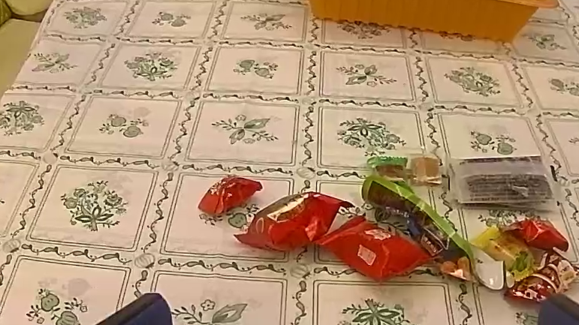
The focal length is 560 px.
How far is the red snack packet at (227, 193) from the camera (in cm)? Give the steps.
True span ≈ 4.1 cm
Edges: (202, 210), (250, 178)
Span in pixels = √((250 − 202)² + (210 − 178)²) = 58 px
Distance = focal length × true span ÷ span in pixels = 560 × 4.1 ÷ 58 = 39.6 cm
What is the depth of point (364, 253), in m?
0.345
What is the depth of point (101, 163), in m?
0.405
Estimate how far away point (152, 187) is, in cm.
39.4
